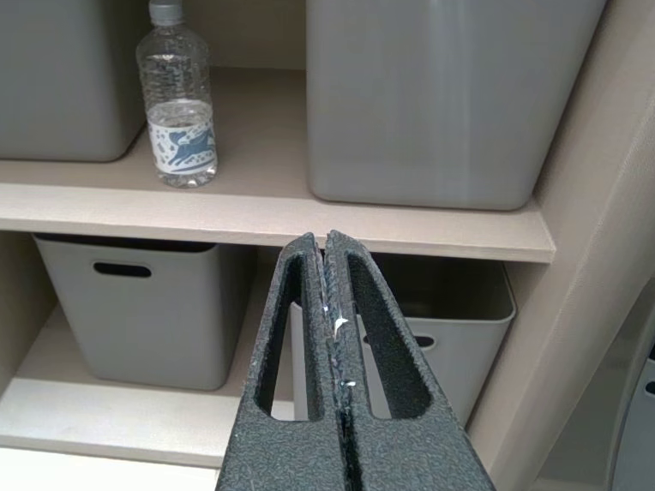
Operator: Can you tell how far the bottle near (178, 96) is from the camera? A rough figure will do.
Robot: 53 cm, roughly.
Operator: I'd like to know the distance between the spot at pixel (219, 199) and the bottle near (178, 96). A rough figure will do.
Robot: ~11 cm
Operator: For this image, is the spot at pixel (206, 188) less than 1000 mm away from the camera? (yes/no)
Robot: Yes.
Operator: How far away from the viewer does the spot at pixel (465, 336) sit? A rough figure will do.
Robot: Roughly 64 cm.
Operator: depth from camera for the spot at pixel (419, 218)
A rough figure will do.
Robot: 58 cm, roughly.
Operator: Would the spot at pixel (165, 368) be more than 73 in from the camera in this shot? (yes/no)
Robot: No.
